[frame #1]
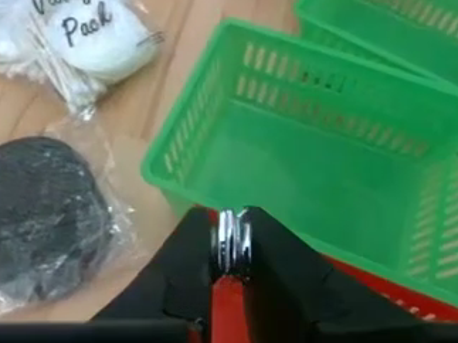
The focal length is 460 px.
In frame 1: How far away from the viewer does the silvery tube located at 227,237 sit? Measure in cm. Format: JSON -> {"result_cm": 9.1}
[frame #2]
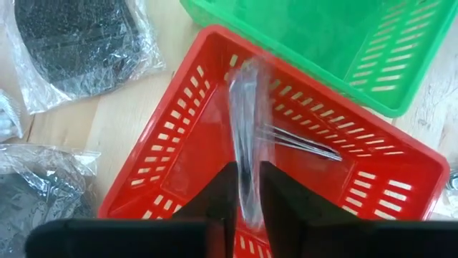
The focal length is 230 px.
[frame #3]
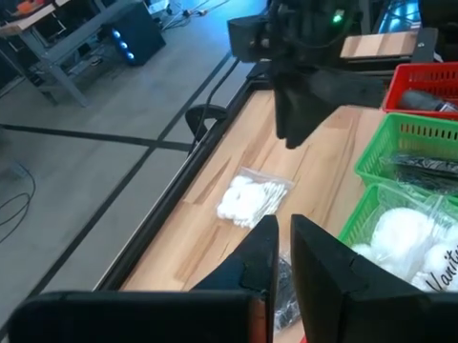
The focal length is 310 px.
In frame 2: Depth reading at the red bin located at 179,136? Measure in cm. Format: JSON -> {"result_cm": 15.5}
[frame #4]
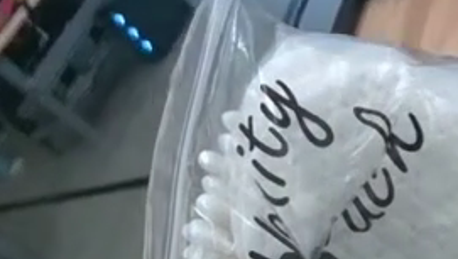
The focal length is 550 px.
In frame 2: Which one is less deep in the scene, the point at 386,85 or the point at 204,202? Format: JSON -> {"result": "point at 204,202"}
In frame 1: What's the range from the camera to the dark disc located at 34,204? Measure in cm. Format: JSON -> {"result_cm": 24.2}
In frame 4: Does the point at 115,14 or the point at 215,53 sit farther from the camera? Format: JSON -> {"result": "point at 115,14"}
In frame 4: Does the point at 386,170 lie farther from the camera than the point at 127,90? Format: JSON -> {"result": false}
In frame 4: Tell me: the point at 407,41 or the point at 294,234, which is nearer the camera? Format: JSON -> {"result": "point at 294,234"}
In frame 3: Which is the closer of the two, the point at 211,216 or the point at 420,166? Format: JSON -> {"result": "point at 420,166"}
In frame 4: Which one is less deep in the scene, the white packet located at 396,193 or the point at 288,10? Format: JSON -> {"result": "white packet located at 396,193"}
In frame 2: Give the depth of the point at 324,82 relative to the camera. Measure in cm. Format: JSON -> {"result_cm": 12.4}
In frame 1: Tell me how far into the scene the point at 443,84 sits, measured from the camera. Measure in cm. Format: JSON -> {"result_cm": 25.1}
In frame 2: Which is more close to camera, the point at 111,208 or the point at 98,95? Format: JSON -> {"result": "point at 111,208"}
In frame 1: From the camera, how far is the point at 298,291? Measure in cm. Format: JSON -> {"result_cm": 6.8}
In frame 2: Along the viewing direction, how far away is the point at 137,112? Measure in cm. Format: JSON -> {"result_cm": 16.6}
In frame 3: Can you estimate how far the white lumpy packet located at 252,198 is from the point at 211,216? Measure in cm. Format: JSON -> {"result_cm": 7.9}
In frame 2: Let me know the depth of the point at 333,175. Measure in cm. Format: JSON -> {"result_cm": 17.6}
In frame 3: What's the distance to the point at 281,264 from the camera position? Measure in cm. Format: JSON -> {"result_cm": 36.0}
